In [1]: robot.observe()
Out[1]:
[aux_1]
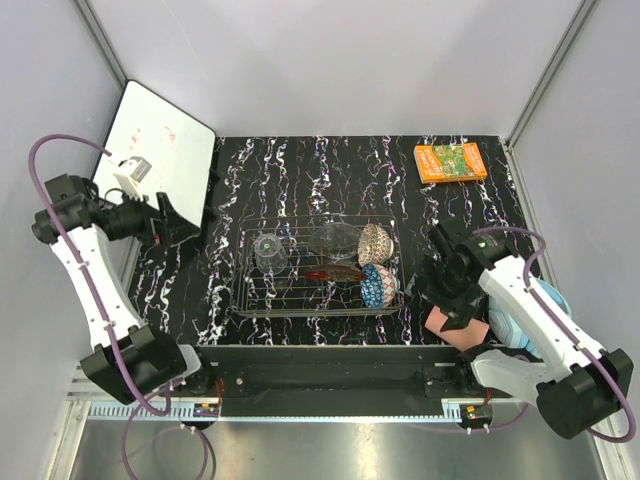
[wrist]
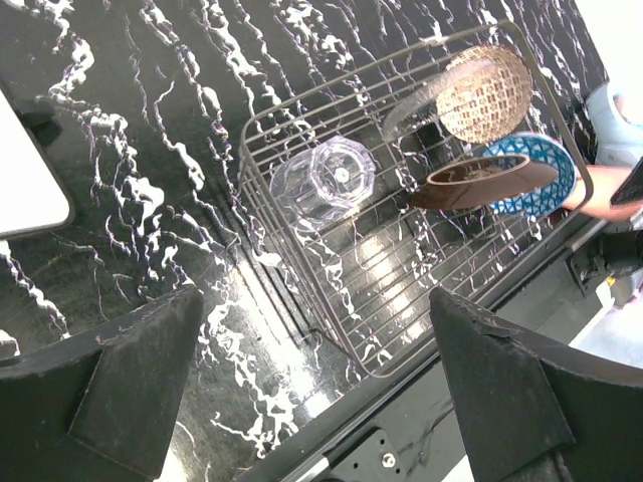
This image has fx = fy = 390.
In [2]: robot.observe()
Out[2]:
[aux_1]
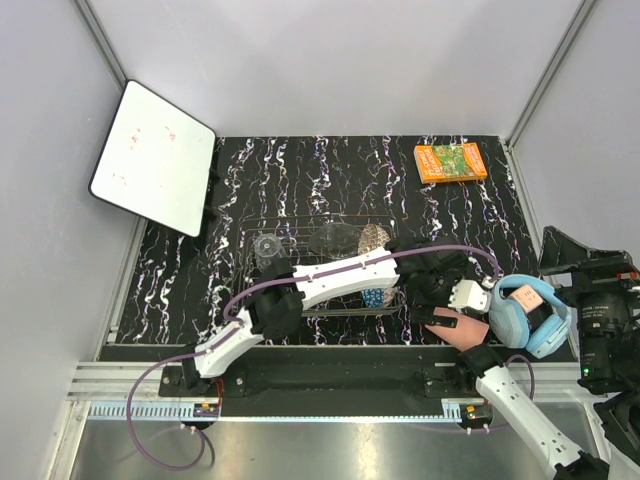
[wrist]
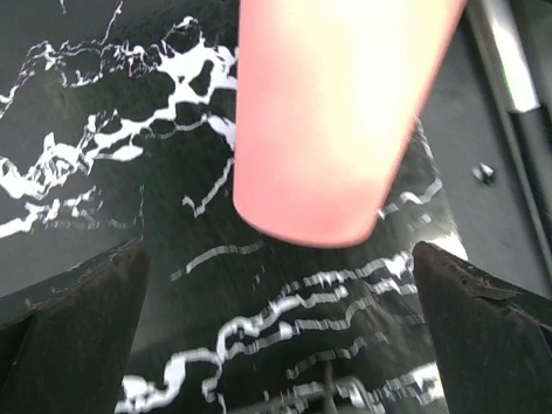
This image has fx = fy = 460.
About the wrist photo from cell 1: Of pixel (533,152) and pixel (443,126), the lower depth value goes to pixel (533,152).
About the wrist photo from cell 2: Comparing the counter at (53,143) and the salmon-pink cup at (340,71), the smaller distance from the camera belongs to the salmon-pink cup.
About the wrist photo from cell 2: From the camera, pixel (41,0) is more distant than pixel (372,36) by 8.5 cm.
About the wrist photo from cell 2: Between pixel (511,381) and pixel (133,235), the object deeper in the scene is pixel (133,235).
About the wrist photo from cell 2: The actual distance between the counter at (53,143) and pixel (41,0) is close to 7.0 cm.
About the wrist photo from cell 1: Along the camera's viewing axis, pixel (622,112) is 67.2 cm out.
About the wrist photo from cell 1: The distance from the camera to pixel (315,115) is 47.8 cm.
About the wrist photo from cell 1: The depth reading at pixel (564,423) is 7.0 cm.
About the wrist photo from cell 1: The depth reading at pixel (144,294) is 37.3 cm.
